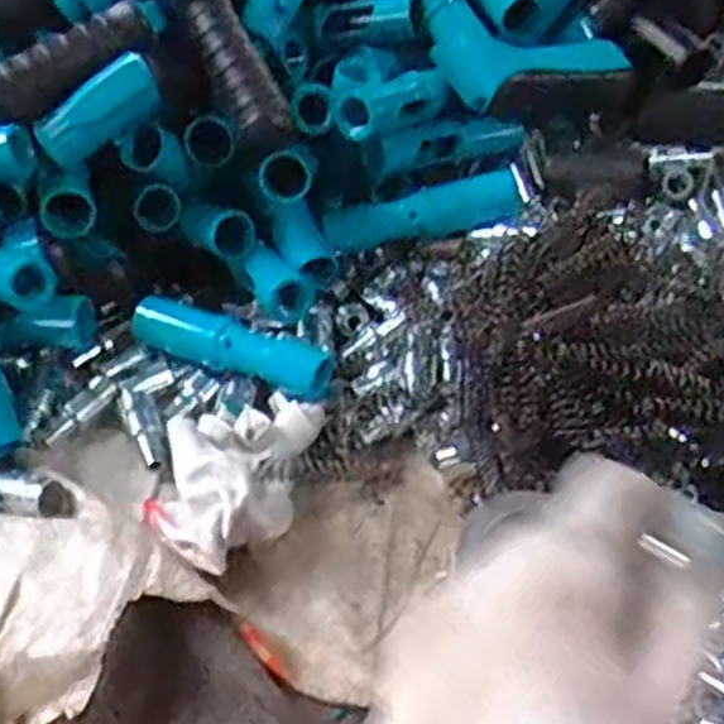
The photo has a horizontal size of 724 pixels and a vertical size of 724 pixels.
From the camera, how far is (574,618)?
255 mm

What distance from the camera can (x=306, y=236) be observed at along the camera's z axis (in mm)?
546

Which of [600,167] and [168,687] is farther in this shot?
[600,167]

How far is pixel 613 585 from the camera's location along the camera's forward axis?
0.262 m

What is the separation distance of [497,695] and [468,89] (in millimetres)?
404

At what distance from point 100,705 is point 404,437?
213mm

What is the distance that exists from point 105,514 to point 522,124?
36.2cm

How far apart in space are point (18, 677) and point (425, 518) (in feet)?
0.704

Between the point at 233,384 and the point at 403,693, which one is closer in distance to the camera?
the point at 403,693

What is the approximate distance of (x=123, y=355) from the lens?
539 mm

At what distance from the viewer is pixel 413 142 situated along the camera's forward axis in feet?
1.887

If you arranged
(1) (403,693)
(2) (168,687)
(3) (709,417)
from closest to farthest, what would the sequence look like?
1. (1) (403,693)
2. (2) (168,687)
3. (3) (709,417)

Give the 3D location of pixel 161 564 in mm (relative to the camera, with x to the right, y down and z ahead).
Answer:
(-93, 93, 411)

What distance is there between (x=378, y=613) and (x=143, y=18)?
1.146 ft

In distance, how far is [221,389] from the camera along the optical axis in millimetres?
518

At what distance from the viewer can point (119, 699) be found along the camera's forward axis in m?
0.385

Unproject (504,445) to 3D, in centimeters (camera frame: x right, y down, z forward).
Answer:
(7.7, 4.5, 48.0)

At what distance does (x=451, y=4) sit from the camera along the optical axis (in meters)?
0.564

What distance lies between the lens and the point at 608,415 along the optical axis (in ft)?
1.500

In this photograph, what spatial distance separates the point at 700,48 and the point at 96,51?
1.341ft

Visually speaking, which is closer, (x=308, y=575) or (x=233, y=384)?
(x=308, y=575)

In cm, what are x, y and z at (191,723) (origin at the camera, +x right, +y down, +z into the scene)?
(-7.4, 15.7, 38.7)

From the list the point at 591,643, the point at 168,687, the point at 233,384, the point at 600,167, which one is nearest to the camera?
the point at 591,643
